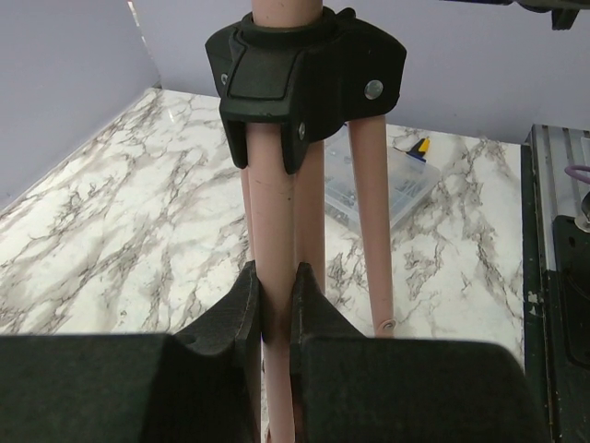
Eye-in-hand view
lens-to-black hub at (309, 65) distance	4.0 inches.
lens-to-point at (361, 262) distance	17.3 inches.
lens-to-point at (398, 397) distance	1.2 inches.
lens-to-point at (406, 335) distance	14.7 inches.
